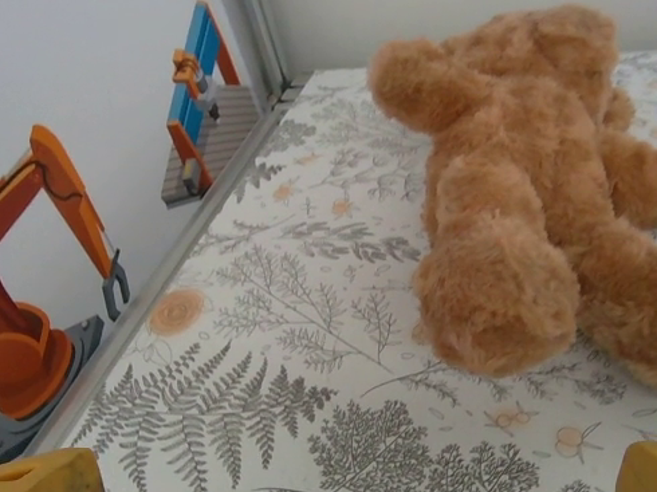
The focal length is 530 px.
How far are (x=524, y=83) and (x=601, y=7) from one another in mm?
267

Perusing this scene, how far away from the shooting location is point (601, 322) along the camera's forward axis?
0.234 metres

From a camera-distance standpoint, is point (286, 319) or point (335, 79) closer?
point (286, 319)

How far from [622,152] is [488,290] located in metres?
0.184

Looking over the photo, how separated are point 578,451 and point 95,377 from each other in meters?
0.298

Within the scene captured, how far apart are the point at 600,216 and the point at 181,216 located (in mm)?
383

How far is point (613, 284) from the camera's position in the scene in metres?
0.228

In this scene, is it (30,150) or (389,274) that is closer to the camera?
(389,274)

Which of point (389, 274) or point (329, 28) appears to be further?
point (329, 28)

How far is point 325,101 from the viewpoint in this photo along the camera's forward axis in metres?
0.526

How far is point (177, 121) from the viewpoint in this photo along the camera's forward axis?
1.669ft

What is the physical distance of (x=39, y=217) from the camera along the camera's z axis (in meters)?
0.380

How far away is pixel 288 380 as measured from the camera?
0.302 meters

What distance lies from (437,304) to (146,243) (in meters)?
0.346

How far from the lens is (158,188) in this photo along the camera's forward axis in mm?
491

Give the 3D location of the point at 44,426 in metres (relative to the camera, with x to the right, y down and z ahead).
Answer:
(-0.205, 0.131, 0.380)

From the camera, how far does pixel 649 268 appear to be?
0.720 feet

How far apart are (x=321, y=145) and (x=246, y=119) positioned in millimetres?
165

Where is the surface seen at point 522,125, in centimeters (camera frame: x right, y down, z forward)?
(10.3, -6.4, 28.1)

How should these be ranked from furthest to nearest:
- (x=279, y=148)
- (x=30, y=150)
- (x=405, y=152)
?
(x=279, y=148) → (x=405, y=152) → (x=30, y=150)

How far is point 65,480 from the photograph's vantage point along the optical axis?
83 mm

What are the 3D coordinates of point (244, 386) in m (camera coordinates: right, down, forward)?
(-0.049, 0.082, 0.306)

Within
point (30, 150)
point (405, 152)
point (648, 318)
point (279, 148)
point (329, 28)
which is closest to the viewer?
point (648, 318)
